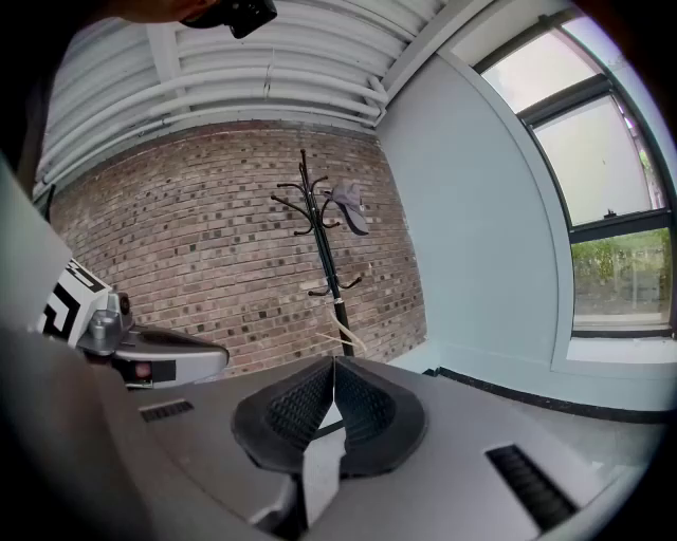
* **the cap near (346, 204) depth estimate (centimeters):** 61.8
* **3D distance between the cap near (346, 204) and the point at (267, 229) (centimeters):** 57.4
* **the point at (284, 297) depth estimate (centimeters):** 93.7
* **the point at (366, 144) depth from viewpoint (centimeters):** 137.2
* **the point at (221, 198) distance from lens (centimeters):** 83.1
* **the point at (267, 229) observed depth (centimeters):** 93.4
